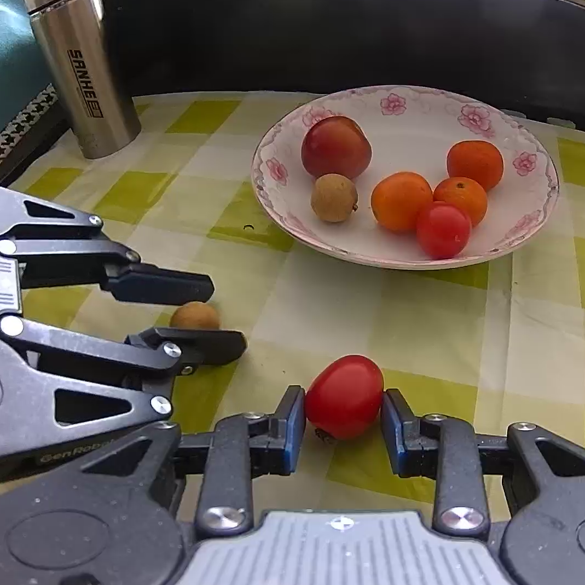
If you rotated the image a full 360 degrees, which side of the steel flask would the red tomato at (443,229) be on, left or right?
right
If the steel flask were exchanged with the red tomato at (443,229), would the steel flask have to travel rightward in the camera's view?
yes
